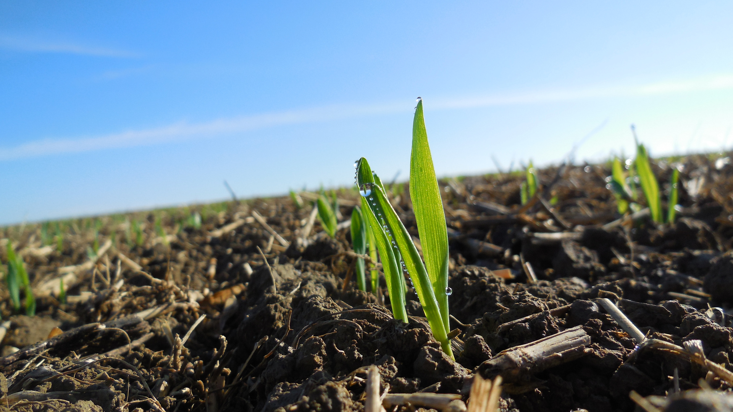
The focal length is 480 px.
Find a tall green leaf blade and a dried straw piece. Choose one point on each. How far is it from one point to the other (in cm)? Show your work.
Tall green leaf blade: at (428, 211), depth ≈ 15.5 cm
Dried straw piece: at (536, 358), depth ≈ 14.7 cm
Gap across the image ≈ 5.5 cm
Depth gap = 15.5 - 14.7 = 0.8 cm
Total distance = sqrt(gap across the image^2 + depth gap^2) = sqrt(5.5^2 + 0.8^2) = 5.6 cm
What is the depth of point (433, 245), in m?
0.158
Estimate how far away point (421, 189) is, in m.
0.153
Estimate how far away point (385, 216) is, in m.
0.153
